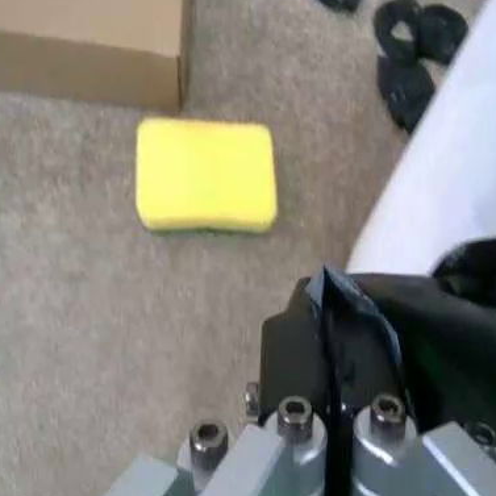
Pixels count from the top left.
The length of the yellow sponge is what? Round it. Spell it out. Eleven centimetres.
